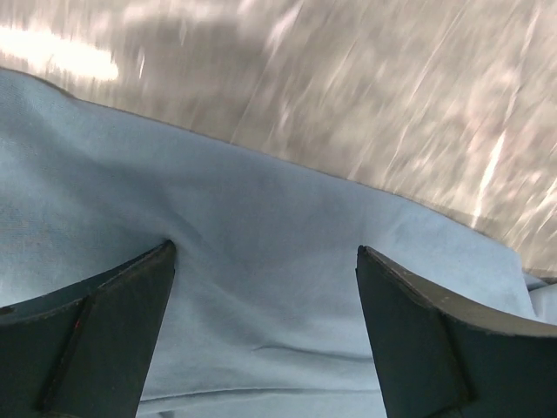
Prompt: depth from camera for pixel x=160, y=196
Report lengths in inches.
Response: Looks like 5.6 in.

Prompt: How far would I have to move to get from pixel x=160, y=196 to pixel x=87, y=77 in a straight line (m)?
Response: Straight line: 0.051 m.

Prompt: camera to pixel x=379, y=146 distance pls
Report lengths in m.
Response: Approximately 0.168 m.

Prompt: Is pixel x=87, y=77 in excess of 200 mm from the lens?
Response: no

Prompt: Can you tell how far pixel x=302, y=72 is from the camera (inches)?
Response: Somewhere near 5.6 in.

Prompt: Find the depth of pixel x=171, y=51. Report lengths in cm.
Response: 12.6 cm, roughly.

